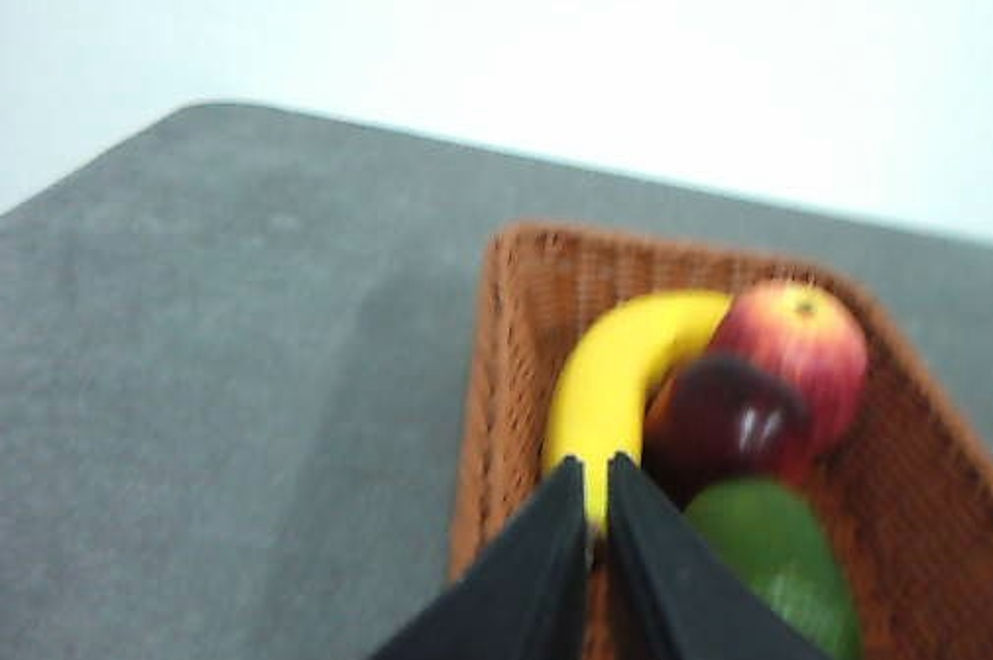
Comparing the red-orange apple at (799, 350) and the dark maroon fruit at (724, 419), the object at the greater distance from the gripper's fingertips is the red-orange apple.
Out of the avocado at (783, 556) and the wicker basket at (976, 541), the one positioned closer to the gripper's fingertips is the avocado.
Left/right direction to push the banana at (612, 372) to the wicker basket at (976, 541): right.
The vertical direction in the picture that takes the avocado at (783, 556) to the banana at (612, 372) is up.
